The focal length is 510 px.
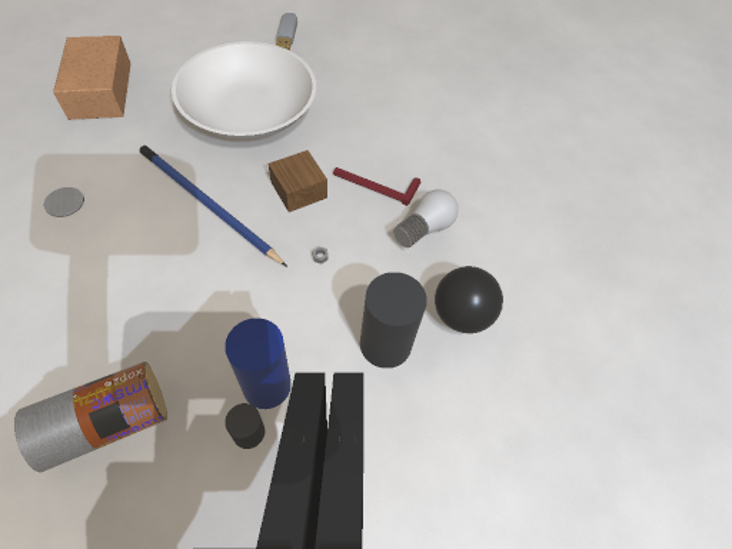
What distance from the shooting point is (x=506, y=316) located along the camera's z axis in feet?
1.068

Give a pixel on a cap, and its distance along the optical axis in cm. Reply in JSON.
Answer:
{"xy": [245, 425], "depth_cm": 25.7}

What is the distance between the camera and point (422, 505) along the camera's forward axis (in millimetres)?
264

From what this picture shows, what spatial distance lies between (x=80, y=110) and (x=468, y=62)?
1.052ft

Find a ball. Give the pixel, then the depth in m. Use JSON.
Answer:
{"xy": [468, 299], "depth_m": 0.287}

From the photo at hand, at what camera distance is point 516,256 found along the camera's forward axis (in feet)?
1.150

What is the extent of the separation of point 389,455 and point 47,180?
0.298 m

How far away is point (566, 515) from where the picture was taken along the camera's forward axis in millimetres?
266

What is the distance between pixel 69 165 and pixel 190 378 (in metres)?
0.194

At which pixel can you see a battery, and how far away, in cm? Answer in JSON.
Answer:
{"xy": [89, 416], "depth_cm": 24.7}

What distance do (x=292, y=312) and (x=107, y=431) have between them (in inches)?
4.62

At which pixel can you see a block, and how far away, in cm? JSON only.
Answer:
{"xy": [298, 180], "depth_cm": 34.8}

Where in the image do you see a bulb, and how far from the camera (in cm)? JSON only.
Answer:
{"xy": [428, 218], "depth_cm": 33.5}

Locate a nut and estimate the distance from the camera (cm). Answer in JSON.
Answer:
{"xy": [320, 259], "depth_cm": 33.3}

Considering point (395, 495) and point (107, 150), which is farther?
point (107, 150)

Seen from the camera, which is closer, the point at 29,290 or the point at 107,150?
the point at 29,290

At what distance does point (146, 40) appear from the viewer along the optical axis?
447 millimetres

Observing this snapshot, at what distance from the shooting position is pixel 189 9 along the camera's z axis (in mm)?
475

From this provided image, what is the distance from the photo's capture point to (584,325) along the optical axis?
32.6 cm

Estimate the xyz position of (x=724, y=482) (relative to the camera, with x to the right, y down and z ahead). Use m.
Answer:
(0.195, 0.113, 0.280)

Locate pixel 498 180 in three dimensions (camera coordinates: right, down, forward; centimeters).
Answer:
(9.9, -7.0, 38.6)

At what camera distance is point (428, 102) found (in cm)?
42.8

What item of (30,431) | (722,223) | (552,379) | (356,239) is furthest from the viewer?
(722,223)
